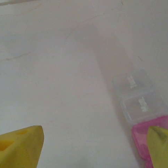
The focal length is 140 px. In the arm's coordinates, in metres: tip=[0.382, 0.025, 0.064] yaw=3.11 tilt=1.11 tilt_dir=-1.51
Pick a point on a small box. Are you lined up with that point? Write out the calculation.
Small box: at (141, 105)
Going straight down, the gripper lands at: (103, 148)
Error right in the image ≈ 0.044 m
Error up in the image ≈ 0.042 m
Image right, in the arm's axes = (cos(yaw), sin(yaw)) = (cos(3.11), sin(3.11)) = (-1.000, 0.032)
Image up, in the arm's axes = (-sin(yaw), cos(yaw)) = (-0.032, -1.000)
Move = error right * image right + error up * image up = 0.044 * (-1.000, 0.032) + 0.042 * (-0.032, -1.000) = (-0.045, -0.041) m
Goal = tip + move = (0.382, 0.025) + (-0.045, -0.041) = (0.337, -0.016) m
Length of the move = sqrt((-0.045)^2 + (-0.041)^2) = 0.061 m
Lined up (within 0.02 m)? 0.061 >= 0.02, so no
